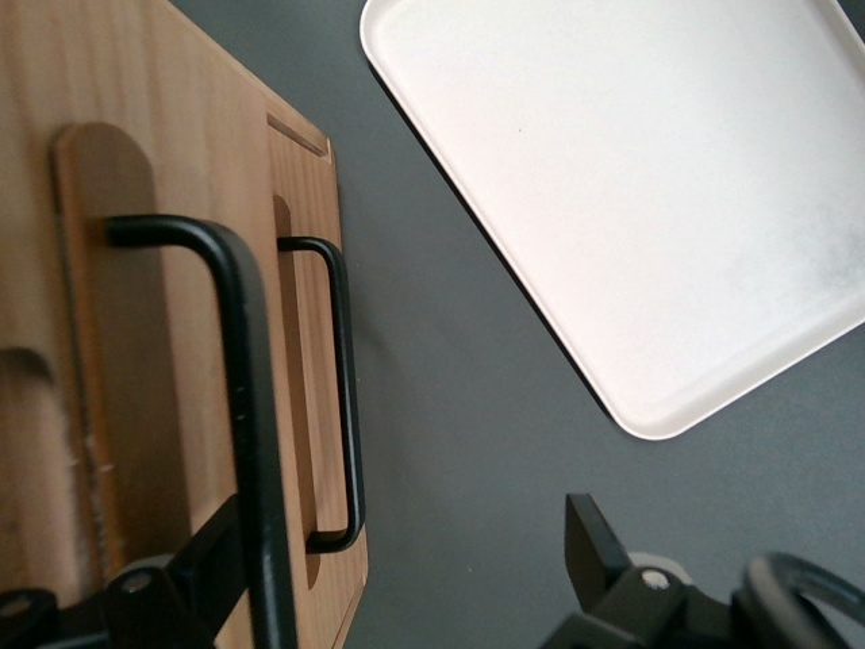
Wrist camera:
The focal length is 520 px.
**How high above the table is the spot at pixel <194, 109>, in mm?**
211

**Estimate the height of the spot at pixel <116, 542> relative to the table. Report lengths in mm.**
277

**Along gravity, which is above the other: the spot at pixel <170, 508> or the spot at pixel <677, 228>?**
spot at pixel <170, 508>

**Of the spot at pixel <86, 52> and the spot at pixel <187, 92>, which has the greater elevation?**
spot at pixel <86, 52>

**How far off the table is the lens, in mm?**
385

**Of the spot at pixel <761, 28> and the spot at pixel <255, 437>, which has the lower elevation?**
spot at pixel <761, 28>

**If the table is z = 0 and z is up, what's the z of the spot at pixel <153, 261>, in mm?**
246

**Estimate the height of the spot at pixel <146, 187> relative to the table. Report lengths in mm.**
244

